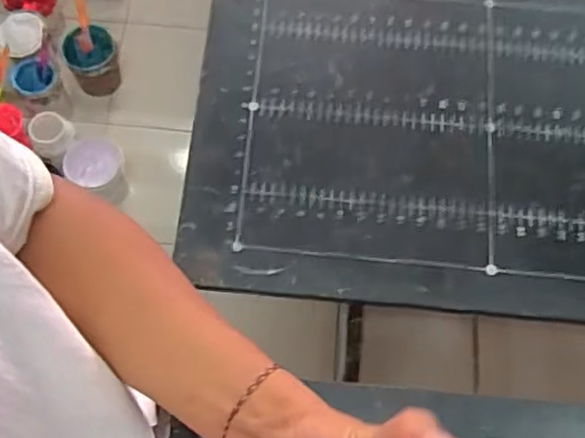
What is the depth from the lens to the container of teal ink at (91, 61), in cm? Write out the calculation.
Edges: (94, 24), (94, 97)
Physical span parallel to the image plane ≈ 18.1 cm
Span in the image = 97 − 24 = 73 px
Focal length ≈ 660 px
Depth = focal length × physical span ÷ span in the image = 660 × 18.1 ÷ 73 = 163.6 cm
